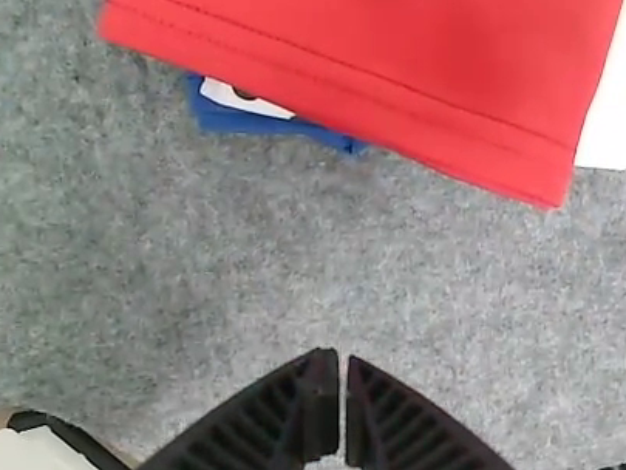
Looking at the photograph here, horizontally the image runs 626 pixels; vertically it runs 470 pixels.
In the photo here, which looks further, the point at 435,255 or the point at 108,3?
the point at 435,255

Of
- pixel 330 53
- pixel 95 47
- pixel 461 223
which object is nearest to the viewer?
pixel 330 53

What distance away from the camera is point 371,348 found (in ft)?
0.881

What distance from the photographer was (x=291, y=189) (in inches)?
9.96

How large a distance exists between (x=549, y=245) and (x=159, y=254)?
0.491 feet

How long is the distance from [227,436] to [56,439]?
0.172 meters

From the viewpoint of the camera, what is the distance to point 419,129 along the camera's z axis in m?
0.191

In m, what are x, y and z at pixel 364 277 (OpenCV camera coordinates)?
(0.019, 0.016, 0.263)

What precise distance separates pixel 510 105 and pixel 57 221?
0.152 m

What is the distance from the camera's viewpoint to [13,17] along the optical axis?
0.232 metres

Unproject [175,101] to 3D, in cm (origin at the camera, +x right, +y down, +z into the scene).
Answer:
(-4.6, -4.5, 24.2)

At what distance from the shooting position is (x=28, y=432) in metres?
0.252

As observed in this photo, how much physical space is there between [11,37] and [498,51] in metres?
0.151

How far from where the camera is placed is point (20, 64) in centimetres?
23.4

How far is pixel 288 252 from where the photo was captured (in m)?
0.257

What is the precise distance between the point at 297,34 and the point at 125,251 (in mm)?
104

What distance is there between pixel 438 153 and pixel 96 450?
0.164 metres

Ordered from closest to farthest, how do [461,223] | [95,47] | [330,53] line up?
1. [330,53]
2. [95,47]
3. [461,223]

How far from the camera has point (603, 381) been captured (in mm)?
287

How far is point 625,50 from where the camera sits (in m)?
0.202

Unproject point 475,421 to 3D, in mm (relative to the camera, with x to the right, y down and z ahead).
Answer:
(67, 77, 282)

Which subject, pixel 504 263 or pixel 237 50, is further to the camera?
pixel 504 263

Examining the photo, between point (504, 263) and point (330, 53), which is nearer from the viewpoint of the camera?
point (330, 53)
